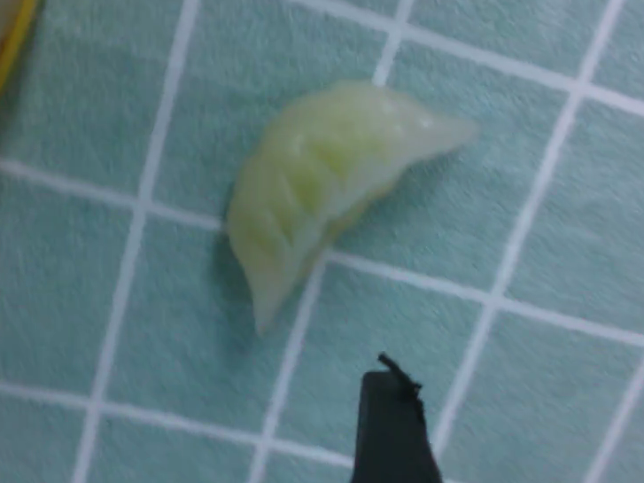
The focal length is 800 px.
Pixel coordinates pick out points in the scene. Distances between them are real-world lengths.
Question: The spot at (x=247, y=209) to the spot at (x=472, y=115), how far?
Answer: roughly 5.1 cm

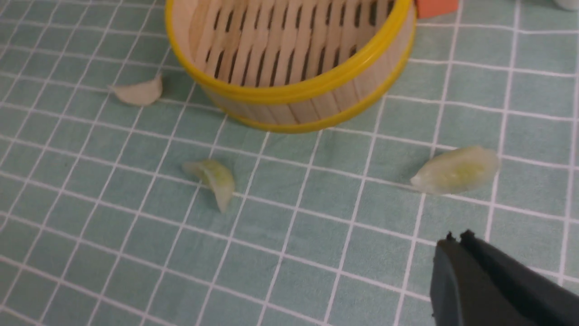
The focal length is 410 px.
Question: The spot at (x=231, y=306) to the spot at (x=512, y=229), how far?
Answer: roughly 22.0 cm

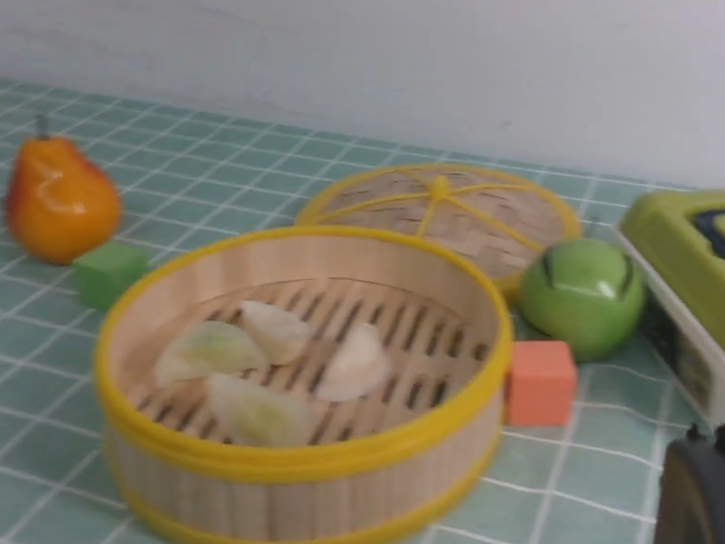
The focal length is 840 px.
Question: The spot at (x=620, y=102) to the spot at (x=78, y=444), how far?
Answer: roughly 53.5 cm

